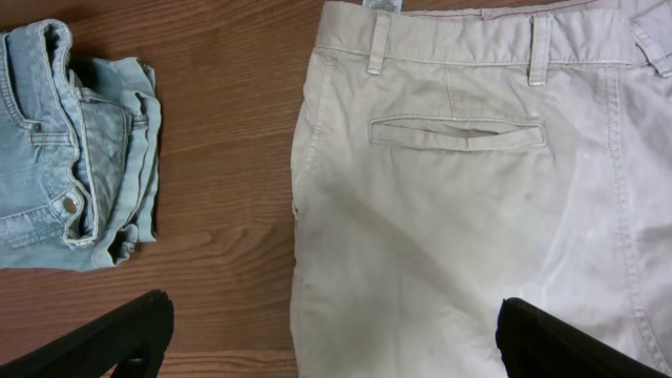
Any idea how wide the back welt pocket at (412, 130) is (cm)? 3.0 cm
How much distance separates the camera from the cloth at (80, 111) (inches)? 12.0 in
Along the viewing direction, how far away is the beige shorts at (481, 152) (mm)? 307 mm
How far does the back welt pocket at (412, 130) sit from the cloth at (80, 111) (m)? 0.302 m
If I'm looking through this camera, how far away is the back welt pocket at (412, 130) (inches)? 12.5 in
